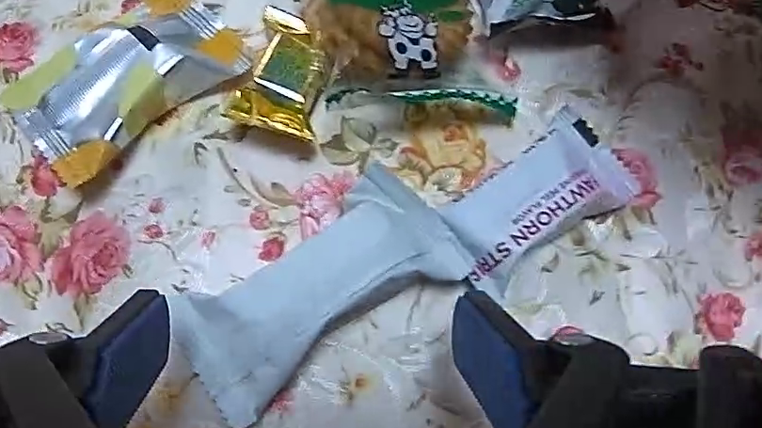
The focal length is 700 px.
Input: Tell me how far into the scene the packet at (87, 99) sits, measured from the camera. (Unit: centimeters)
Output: 20.7 centimeters.
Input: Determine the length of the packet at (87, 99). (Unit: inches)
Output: 2.9 inches.
